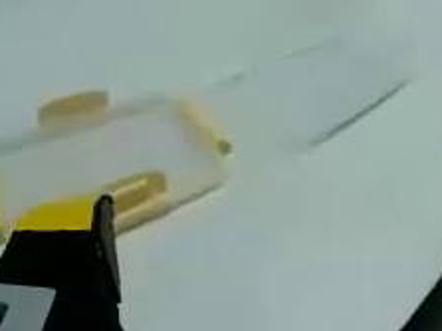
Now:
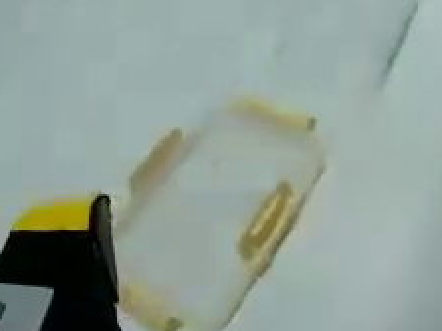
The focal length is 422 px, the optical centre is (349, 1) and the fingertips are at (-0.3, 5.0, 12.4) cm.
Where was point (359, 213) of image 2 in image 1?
[222, 238]
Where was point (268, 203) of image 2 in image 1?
[131, 181]
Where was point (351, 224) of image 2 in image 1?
[207, 244]
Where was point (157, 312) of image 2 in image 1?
out of view
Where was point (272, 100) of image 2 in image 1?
[201, 112]
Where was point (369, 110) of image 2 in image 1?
[288, 161]
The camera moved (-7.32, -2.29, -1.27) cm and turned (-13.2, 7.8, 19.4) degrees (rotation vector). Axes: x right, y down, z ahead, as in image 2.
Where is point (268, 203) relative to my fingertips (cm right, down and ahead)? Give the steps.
Match in image 1: (131, 181)
Lens distortion: too large to triangulate
Depth ≈ 23.3 cm
Right of the camera ≈ -4.9 cm
Down from the camera ≈ 12.3 cm
From the fingertips = (right, down, depth) − fingertips = (-4.9, 12.3, 23.3) − (-0.3, 5.0, 12.4) = (-4.6, 7.3, 10.9) cm
Between the fingers? no
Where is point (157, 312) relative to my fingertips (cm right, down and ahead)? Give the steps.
Match in image 1: out of view, so can't triangulate
Depth ≈ 18.8 cm
Right of the camera ≈ -11.9 cm
Down from the camera ≈ 19.3 cm
From the fingertips = (right, down, depth) − fingertips = (-11.9, 19.3, 18.8) − (-0.3, 5.0, 12.4) = (-11.6, 14.3, 6.4) cm
Between the fingers? no
